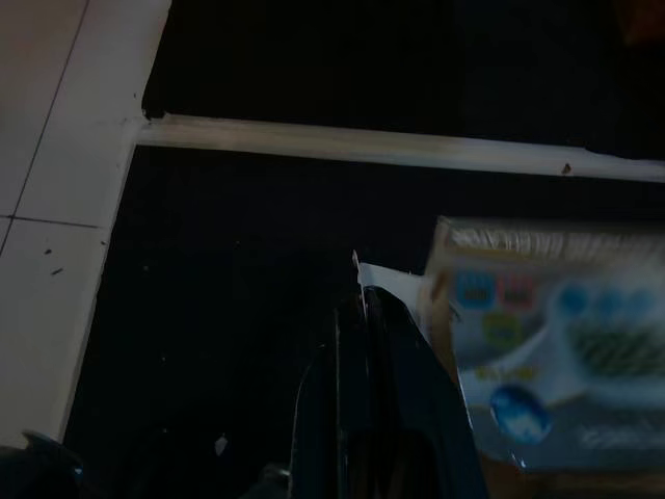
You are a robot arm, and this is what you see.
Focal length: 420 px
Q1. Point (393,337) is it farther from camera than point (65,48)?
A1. no

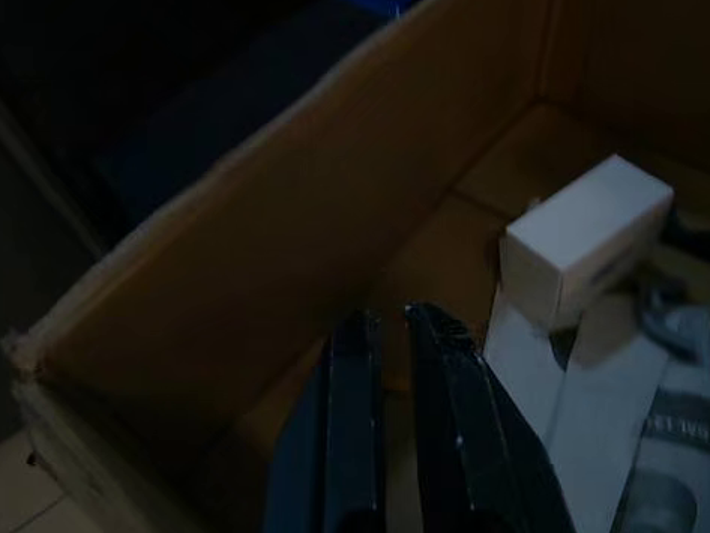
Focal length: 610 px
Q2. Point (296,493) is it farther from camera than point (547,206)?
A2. no

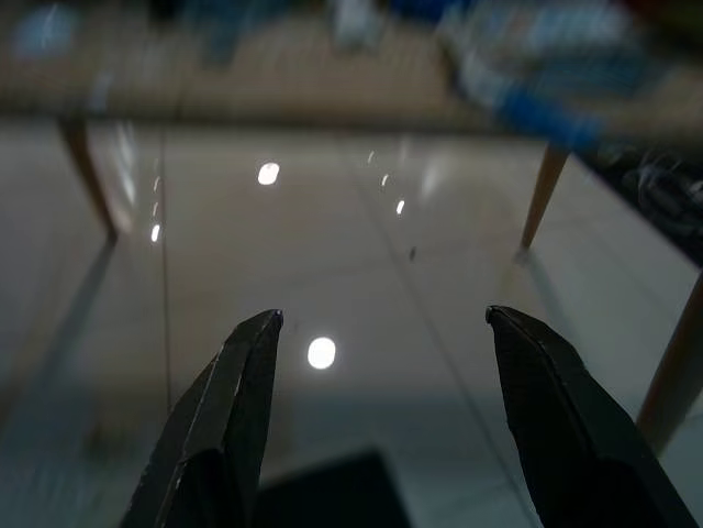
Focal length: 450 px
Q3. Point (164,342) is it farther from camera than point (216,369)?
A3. yes

